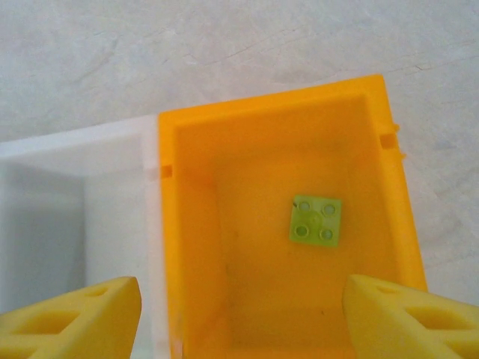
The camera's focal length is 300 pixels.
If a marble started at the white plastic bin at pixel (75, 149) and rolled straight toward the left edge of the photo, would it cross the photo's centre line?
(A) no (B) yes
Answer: (A) no
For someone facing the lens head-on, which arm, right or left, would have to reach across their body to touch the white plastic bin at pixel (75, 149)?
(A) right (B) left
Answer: (B) left
